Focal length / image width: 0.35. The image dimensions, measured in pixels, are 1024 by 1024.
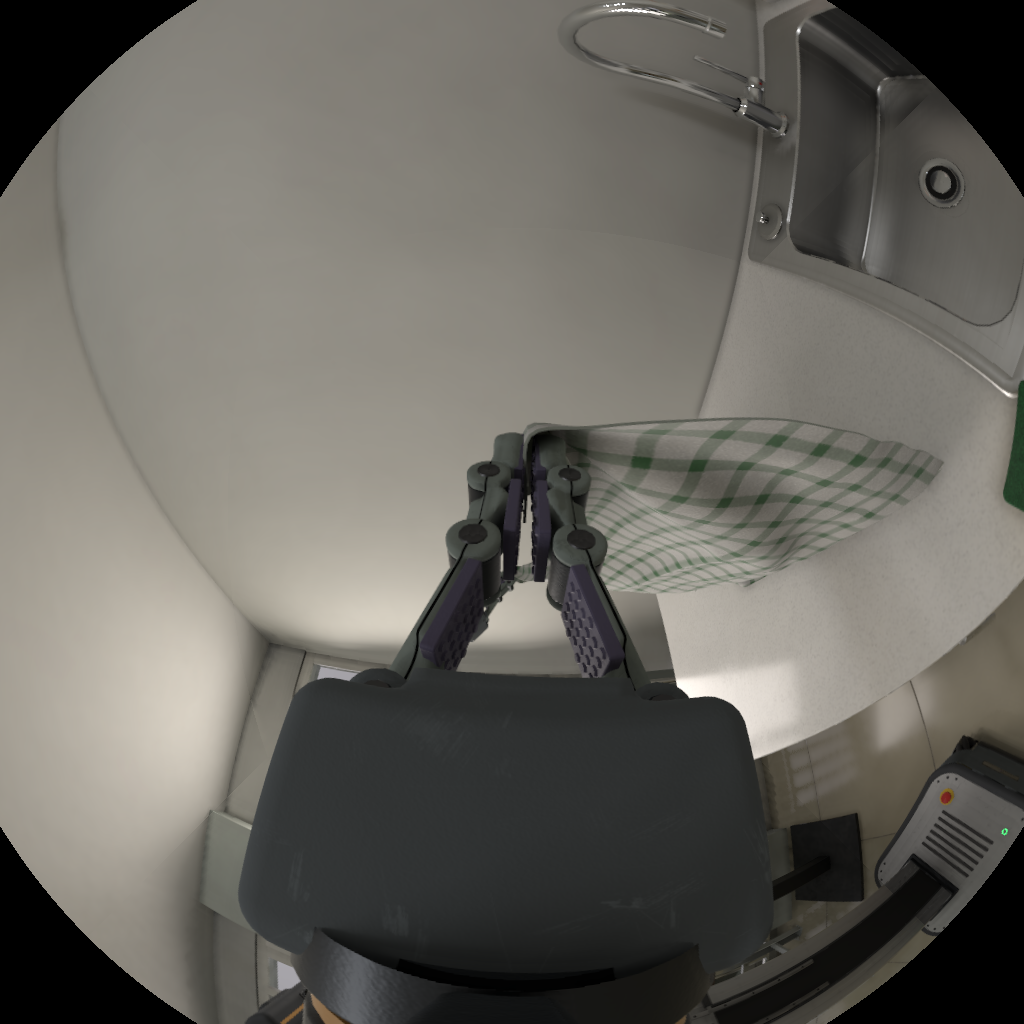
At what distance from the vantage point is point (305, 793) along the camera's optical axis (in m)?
0.033

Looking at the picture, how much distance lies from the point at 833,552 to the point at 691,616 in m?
0.401

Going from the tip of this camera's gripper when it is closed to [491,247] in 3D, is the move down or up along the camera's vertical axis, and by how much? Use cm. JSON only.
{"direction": "up", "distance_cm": 41.2}

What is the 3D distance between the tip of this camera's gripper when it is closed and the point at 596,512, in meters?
0.279

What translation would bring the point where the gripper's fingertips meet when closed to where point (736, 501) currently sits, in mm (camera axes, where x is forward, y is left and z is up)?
(63, -138, -6)

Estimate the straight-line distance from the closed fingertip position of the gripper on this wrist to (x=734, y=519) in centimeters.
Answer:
17.0

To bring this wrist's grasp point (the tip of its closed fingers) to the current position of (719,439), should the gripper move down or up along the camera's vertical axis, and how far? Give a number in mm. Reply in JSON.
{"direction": "up", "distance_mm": 22}

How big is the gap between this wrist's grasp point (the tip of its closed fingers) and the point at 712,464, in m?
0.109

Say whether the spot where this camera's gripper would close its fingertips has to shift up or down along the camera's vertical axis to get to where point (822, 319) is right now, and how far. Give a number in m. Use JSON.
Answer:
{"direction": "up", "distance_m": 0.235}

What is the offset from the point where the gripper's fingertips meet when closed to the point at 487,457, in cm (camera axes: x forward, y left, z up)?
(63.1, 5.9, 10.4)

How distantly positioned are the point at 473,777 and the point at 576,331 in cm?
65.2

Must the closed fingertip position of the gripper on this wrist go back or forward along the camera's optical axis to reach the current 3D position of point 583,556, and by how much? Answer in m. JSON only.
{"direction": "back", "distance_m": 0.049}

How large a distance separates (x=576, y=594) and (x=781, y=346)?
21.97 inches

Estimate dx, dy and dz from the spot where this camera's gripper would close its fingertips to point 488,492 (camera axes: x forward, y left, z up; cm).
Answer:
(-2.5, 1.4, -0.7)

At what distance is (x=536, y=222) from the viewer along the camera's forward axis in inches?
17.43

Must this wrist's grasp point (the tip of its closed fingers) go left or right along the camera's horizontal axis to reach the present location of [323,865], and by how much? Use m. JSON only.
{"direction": "left", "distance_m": 0.030}

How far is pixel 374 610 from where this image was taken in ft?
4.080

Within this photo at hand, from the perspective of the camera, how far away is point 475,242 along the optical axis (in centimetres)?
46.8

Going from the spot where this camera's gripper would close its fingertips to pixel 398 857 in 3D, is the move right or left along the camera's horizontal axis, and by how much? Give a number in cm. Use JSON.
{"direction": "left", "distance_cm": 2.0}

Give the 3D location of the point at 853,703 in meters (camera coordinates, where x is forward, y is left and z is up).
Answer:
(0.235, -0.384, -0.215)
